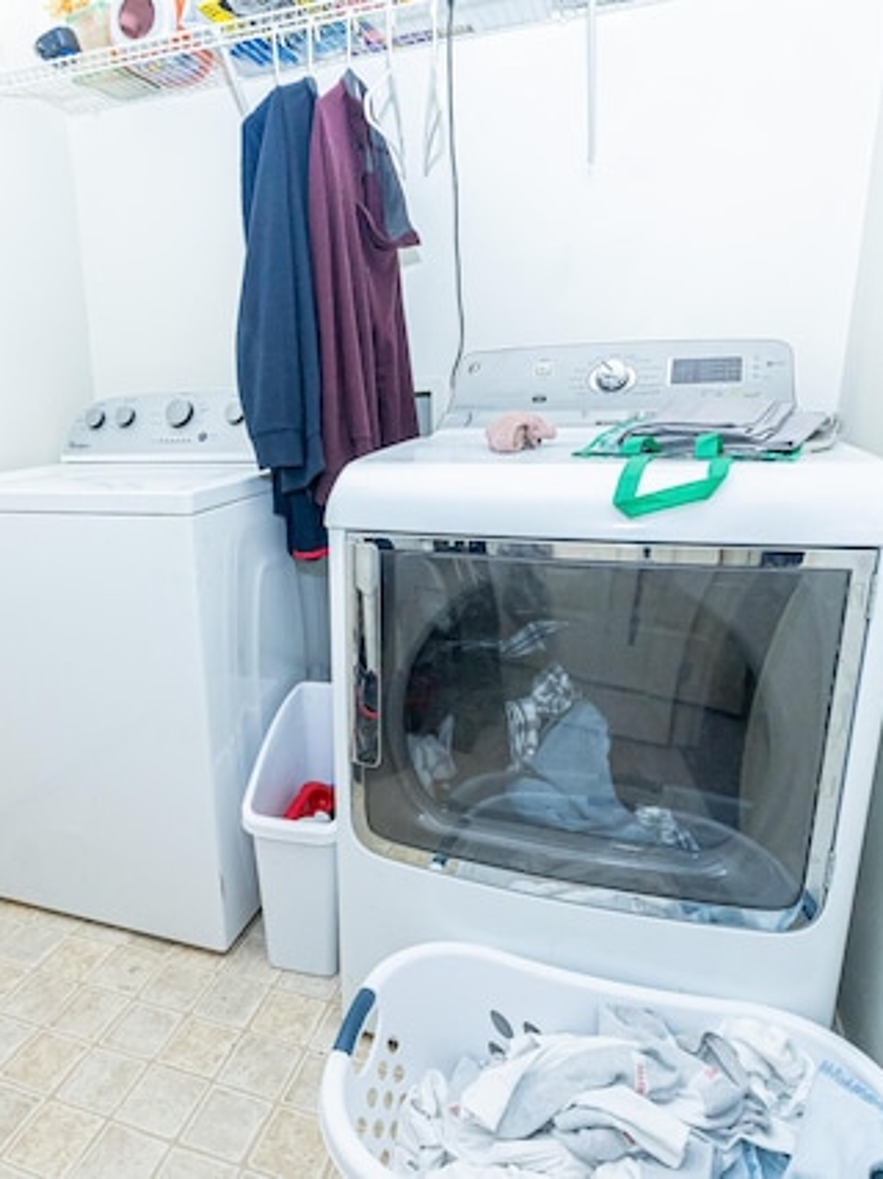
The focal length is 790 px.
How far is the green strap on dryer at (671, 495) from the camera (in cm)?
88.7
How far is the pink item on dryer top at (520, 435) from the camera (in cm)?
118.2
